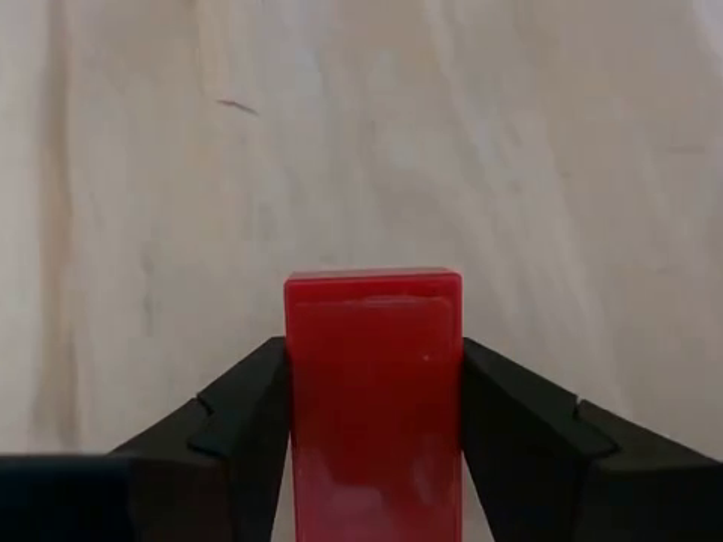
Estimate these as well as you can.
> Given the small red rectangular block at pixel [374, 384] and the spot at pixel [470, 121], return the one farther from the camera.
The spot at pixel [470, 121].
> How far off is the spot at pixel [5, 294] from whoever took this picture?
135 mm.
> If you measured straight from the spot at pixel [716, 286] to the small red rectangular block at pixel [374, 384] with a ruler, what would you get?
92 mm.
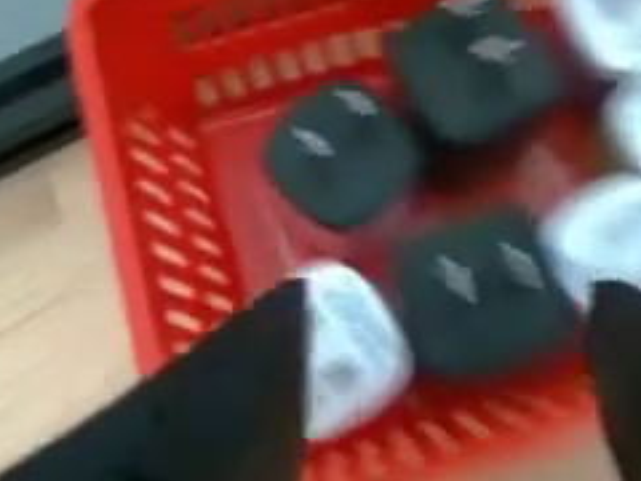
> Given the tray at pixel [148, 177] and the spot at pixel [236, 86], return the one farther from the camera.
The spot at pixel [236, 86].
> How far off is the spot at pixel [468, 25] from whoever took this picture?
178 mm.
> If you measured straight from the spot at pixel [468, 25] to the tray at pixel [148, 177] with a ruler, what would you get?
73 mm.
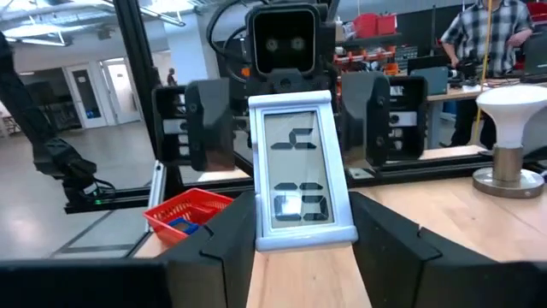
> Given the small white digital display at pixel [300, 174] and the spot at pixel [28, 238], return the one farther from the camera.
The spot at pixel [28, 238].
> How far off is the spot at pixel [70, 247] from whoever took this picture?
2213 mm.
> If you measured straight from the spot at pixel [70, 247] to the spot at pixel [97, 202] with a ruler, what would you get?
2082 mm.
